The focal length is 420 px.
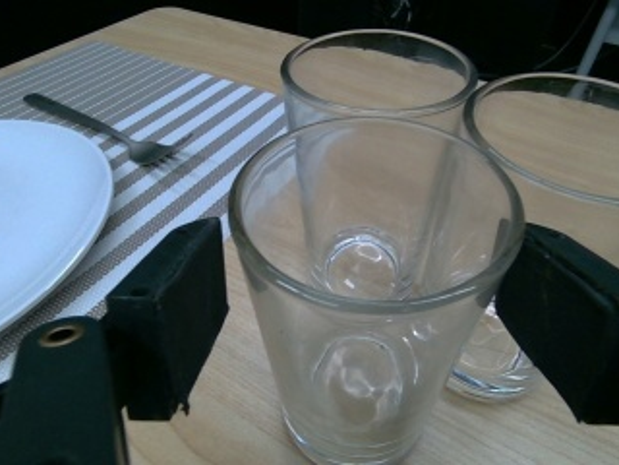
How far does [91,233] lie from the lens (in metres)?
0.21

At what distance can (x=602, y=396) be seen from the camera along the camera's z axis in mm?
68

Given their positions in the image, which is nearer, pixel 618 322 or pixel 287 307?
pixel 618 322

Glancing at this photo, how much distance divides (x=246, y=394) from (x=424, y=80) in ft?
0.46

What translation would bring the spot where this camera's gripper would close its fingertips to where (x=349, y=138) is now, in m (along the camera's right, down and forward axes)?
(-0.002, -0.033, 0.005)

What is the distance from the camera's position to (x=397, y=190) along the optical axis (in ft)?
0.41

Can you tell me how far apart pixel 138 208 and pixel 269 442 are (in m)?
0.16

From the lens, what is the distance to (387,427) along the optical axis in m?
0.12

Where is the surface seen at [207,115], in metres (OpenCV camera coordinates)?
(-0.078, -0.090, 0.327)

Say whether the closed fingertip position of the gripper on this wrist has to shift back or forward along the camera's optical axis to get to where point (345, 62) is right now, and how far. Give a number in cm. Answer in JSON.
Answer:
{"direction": "forward", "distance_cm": 4.4}

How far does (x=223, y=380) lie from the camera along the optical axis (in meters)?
0.18

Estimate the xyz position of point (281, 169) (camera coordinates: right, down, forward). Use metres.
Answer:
(-0.007, -0.016, 0.110)

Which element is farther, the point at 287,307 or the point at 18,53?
the point at 18,53

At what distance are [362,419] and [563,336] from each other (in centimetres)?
6.2

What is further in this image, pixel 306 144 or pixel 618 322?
pixel 306 144

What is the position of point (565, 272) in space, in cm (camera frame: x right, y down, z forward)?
(4.5, 0.7, 7.1)

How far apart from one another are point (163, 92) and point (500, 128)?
300 mm

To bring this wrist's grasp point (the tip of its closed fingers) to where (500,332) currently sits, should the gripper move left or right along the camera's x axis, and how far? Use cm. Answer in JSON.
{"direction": "right", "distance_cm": 5.0}

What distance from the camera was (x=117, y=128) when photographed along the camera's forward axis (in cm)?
31.7

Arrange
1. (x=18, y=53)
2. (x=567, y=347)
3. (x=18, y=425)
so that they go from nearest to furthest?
(x=18, y=425) → (x=567, y=347) → (x=18, y=53)

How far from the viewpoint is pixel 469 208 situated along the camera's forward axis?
4.18 inches

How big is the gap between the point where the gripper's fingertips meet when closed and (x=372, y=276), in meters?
0.05

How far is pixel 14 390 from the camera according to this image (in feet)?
0.18

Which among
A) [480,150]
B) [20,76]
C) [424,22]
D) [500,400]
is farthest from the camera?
[424,22]

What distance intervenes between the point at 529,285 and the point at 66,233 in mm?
224

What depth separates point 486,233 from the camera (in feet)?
0.29
